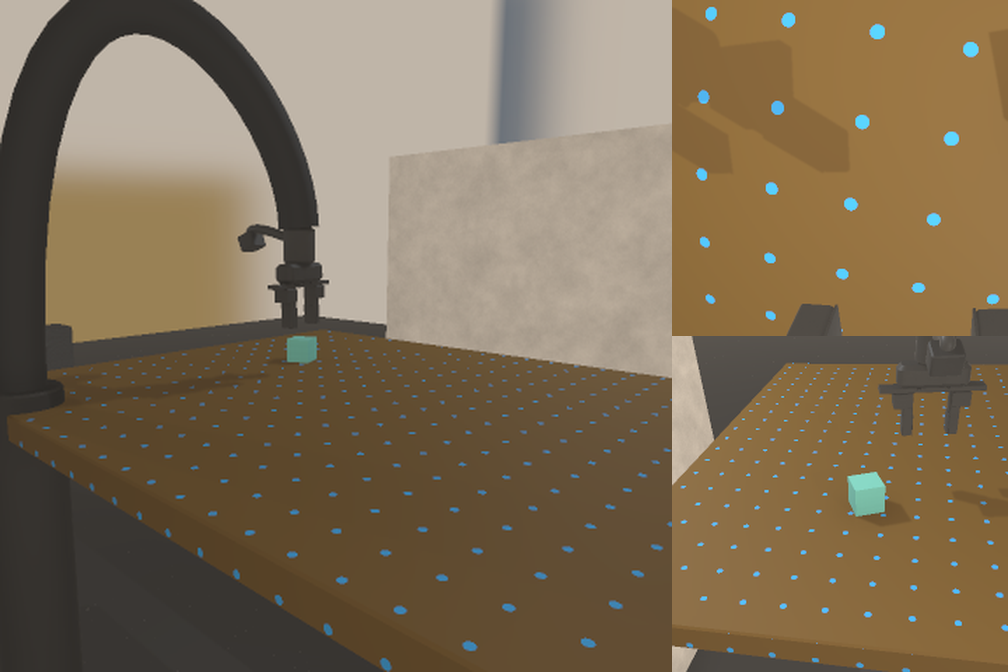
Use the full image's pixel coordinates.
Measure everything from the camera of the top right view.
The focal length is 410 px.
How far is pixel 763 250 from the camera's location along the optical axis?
0.21m

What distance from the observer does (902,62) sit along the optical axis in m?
0.17

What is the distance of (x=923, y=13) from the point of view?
0.16m

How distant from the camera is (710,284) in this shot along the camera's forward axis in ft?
0.74

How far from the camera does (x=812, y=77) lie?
17.5cm

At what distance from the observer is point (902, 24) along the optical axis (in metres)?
0.16

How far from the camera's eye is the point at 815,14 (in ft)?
0.55

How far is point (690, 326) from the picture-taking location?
0.24m
